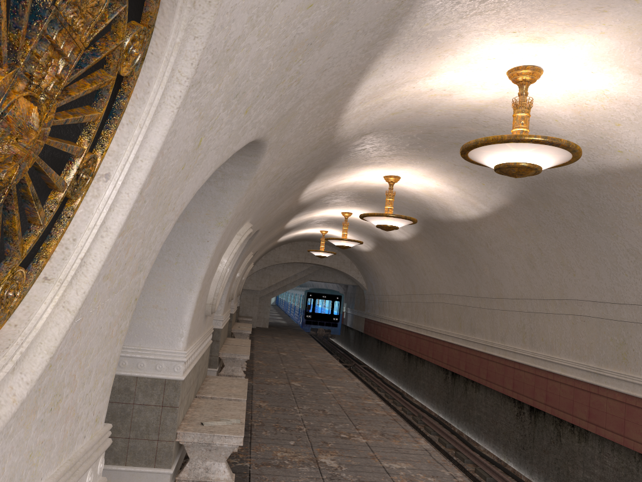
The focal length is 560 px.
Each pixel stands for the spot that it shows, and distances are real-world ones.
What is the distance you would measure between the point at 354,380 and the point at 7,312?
11.9 meters

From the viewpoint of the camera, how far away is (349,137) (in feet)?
20.6

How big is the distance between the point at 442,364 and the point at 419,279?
2672 mm

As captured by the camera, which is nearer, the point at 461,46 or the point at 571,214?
the point at 461,46

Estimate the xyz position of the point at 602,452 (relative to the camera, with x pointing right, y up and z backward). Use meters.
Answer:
(3.99, -2.99, -7.87)

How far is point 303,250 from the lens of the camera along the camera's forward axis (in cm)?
2389

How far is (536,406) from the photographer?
31.5 ft

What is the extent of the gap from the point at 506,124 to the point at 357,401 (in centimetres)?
584

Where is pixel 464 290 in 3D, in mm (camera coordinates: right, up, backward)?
(3319, -1140, -12882)

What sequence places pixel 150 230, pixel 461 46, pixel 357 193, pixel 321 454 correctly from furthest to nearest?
pixel 357 193 > pixel 321 454 > pixel 461 46 > pixel 150 230

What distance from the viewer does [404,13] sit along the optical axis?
324cm

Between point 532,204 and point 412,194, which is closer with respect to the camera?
point 532,204

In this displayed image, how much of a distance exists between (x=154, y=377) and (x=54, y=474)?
333cm

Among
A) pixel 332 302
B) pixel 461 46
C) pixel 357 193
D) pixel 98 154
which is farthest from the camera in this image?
pixel 332 302

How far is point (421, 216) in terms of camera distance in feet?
39.8

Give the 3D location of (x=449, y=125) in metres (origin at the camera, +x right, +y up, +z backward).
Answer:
(1.53, 1.37, -6.62)

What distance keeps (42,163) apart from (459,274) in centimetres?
1246

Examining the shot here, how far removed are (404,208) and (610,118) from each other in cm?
684

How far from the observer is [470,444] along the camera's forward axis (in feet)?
38.5

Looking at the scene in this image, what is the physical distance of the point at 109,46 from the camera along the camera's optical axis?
3.36ft

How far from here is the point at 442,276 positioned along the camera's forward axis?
14.0 m

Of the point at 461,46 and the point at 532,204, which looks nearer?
the point at 461,46

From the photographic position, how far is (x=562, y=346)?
29.4ft
